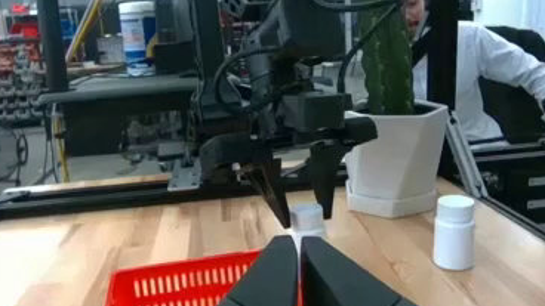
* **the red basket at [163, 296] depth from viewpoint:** 41.1 centimetres
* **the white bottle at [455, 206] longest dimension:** 7.5 centimetres
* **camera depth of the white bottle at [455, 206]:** 47.9 centimetres
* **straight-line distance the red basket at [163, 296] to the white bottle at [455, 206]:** 29.6 centimetres
